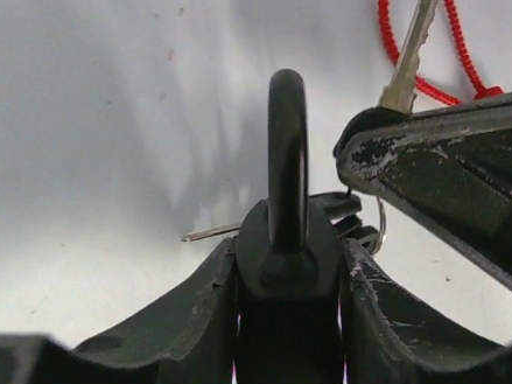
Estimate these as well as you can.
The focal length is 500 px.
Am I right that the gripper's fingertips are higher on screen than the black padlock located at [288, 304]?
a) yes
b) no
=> a)
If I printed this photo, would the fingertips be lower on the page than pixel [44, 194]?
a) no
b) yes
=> b)
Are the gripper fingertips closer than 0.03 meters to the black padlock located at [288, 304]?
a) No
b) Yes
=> a)
